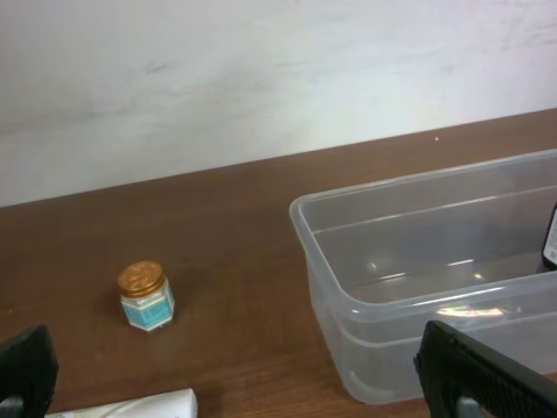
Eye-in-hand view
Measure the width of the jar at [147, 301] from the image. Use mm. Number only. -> 42
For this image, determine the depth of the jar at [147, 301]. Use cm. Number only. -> 31.5
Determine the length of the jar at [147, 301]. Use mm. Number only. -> 59
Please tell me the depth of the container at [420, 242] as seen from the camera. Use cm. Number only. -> 33.3
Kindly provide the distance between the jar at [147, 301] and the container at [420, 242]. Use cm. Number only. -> 24.3
